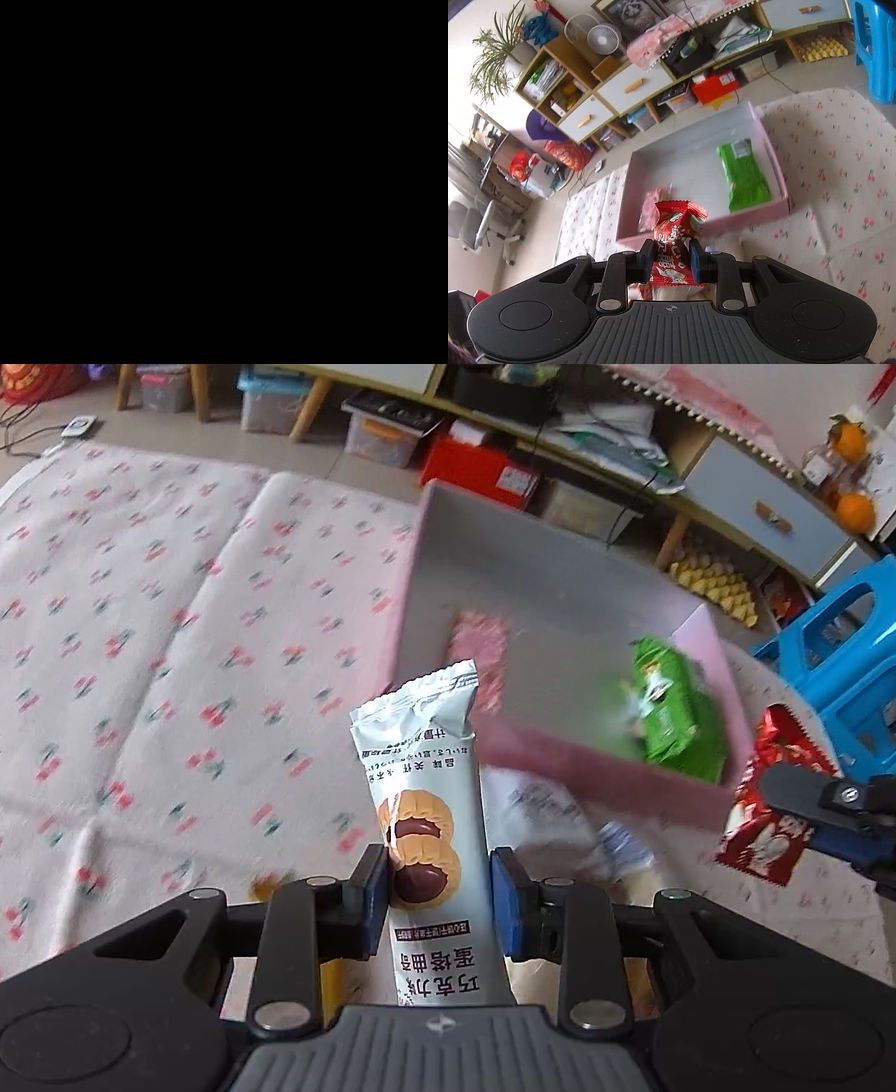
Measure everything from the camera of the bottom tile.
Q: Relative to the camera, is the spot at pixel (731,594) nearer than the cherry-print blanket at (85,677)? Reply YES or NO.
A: NO
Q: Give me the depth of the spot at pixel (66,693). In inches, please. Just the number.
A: 8.7
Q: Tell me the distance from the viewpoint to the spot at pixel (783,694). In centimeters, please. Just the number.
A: 47.3
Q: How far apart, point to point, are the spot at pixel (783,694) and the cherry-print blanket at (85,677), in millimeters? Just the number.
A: 585
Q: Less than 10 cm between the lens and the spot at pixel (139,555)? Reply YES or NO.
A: NO
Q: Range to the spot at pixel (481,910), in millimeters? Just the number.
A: 134
